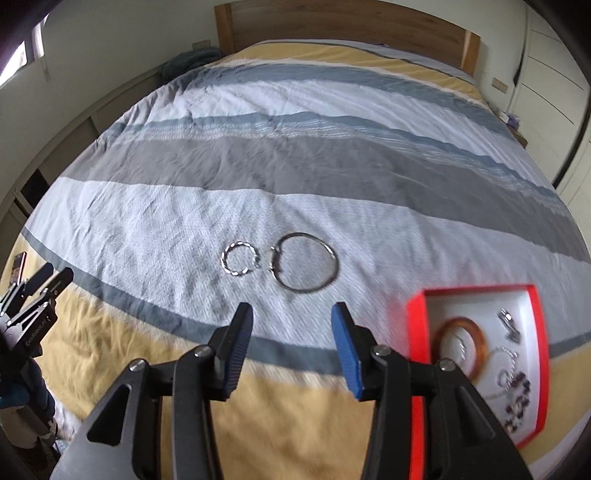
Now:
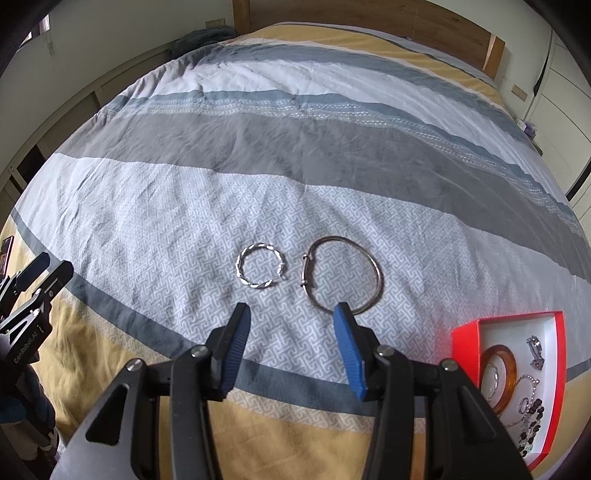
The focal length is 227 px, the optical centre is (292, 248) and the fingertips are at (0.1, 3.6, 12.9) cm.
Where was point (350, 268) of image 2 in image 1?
[310, 256]
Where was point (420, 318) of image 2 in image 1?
[371, 292]
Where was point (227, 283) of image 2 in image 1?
[214, 273]
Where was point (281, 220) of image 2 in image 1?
[255, 223]
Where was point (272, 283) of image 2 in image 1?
[248, 271]
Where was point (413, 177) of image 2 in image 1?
[371, 178]
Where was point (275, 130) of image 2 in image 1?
[253, 150]
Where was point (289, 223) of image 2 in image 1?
[261, 225]
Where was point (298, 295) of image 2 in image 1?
[268, 278]
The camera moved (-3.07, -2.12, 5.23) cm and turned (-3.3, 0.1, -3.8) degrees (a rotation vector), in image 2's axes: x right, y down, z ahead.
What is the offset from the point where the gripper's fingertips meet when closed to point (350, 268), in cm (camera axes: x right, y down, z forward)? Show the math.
Same point in image 1: (310, 256)
Lens distortion: small
With the camera's turn undone = (310, 256) rotated by (3.3, -0.1, 3.8) degrees = (309, 244)
Shift in x = 309 - 350 = -41 px
Pixels from centre = 309 - 292 = 17 px
Depth = (focal length × move right - pixels from centre × move ahead) / shift = (227 × (-3.07) - 17 × 5.23) / (-41) = (-696.89 - 88.91) / (-41) = -785.8 / (-41) = 19.2 cm
Right of the camera = (x - centre x) × depth / focal length = (350 - 292) × 19.2 / 227 = 4.9 cm
Down from the camera = (y - centre y) × depth / focal length = (268 - 248) × 19.2 / 227 = 1.7 cm
Offset = (right, down, depth) - fingertips = (4.9, 1.7, 19.2) - (0.1, 3.6, 12.9) = (4.8, -1.9, 6.3) cm
Between the fingers? no
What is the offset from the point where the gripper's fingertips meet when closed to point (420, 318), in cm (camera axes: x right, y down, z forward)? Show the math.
Same point in image 1: (371, 292)
Lens distortion: too large to triangulate
Depth ≈ 15.9 cm
Right of the camera ≈ 10.4 cm
Down from the camera ≈ 5.7 cm
Offset = (right, down, depth) - fingertips = (10.4, 5.7, 15.9) - (0.1, 3.6, 12.9) = (10.3, 2.1, 3.0) cm
Between the fingers? no
